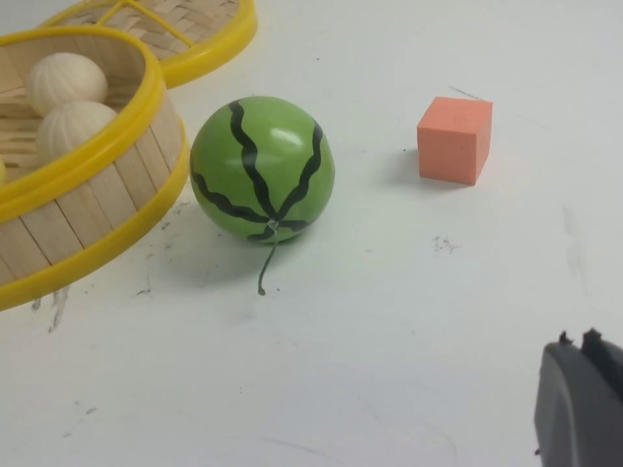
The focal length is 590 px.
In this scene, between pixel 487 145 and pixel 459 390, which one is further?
pixel 487 145

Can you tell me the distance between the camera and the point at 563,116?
0.36m

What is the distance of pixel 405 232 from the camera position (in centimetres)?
31.2

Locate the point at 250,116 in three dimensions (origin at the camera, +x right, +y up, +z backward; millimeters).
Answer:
(-29, 56, -283)

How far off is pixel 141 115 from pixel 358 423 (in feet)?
0.67

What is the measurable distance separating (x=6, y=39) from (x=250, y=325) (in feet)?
0.99

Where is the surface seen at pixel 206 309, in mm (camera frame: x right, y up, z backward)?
(-52, -38, -297)

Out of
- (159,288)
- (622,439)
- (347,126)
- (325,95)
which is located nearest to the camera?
(622,439)

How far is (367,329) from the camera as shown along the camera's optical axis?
26.8 centimetres

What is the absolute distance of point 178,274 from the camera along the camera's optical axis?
32.1 cm

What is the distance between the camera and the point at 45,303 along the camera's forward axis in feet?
1.06

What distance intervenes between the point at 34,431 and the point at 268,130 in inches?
6.66

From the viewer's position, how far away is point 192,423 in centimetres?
25.0

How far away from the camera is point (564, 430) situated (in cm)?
8.3

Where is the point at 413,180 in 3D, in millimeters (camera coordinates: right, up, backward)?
(60, 31, -345)

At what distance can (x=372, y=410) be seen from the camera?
0.778 ft

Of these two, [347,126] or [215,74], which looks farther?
[215,74]

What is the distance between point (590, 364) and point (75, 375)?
0.811ft

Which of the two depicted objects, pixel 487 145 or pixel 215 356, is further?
pixel 487 145

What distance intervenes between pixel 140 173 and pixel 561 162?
0.782 feet

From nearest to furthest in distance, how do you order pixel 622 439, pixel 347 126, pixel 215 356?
pixel 622 439
pixel 215 356
pixel 347 126

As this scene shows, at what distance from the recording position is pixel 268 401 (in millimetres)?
250

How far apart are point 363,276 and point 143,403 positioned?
0.384 feet
